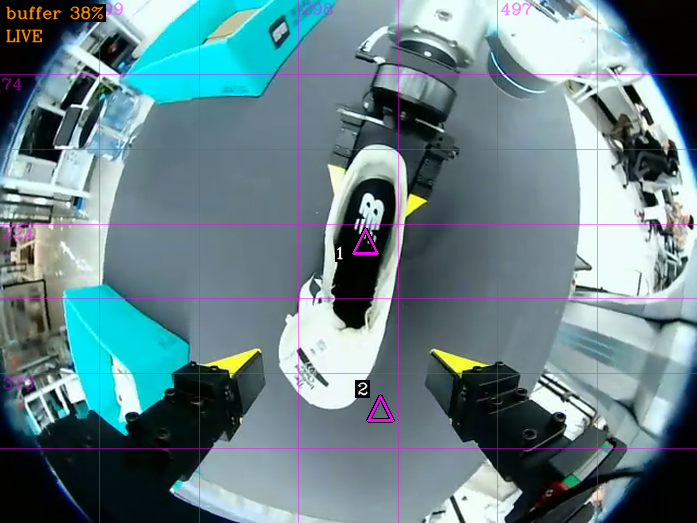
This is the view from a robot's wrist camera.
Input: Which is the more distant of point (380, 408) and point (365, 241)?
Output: Point (380, 408)
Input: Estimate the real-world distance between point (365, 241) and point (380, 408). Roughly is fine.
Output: 26 cm
